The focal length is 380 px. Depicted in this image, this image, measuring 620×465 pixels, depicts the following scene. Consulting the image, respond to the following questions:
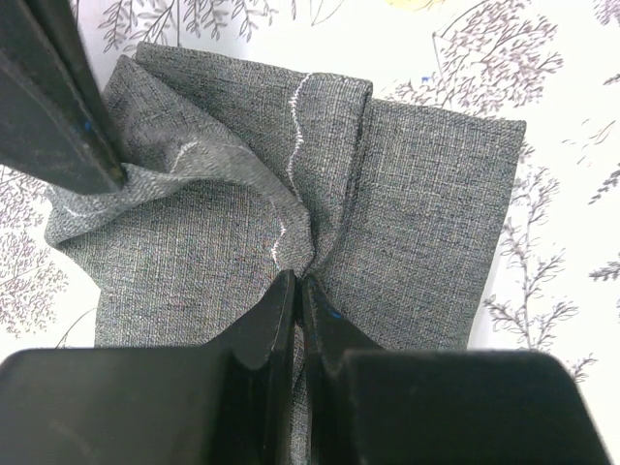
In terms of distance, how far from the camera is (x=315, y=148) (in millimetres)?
130

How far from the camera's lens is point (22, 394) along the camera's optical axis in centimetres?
3.1

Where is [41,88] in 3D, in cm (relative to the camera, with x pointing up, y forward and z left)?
(3.0, 7.6, 5.3)

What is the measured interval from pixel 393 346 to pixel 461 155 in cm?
7.5

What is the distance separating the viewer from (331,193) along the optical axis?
0.430 ft

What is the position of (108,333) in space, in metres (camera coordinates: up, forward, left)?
(-0.042, 0.160, 0.082)

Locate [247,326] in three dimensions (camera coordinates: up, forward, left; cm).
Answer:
(-2.2, 9.0, 1.3)

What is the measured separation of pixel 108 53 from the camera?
6.20 inches

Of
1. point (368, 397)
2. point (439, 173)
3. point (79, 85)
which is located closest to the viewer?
point (368, 397)

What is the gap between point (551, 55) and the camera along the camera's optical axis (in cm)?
13.7

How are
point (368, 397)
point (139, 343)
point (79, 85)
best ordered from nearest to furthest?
point (368, 397)
point (79, 85)
point (139, 343)

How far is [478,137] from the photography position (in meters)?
0.135

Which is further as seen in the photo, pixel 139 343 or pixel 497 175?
pixel 139 343

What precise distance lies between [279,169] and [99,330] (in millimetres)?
107

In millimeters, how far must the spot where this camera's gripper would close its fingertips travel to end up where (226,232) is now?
34

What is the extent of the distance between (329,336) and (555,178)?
0.379ft

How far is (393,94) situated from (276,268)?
0.081 metres

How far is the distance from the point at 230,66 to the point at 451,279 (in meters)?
0.113

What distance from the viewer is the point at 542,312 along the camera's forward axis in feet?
0.493

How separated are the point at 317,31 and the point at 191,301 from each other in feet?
0.386

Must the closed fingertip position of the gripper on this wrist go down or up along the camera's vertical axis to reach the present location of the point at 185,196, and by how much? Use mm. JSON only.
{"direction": "up", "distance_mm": 33}

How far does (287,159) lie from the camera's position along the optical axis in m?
0.133

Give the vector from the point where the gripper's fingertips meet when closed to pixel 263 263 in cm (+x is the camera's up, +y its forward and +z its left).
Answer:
(0.7, 0.0, 1.4)

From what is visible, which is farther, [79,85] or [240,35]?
[240,35]

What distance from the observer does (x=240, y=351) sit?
7.5 centimetres

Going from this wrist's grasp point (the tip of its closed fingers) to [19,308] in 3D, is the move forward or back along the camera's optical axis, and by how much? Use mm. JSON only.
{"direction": "forward", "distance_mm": 32}

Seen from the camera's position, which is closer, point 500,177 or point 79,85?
point 79,85
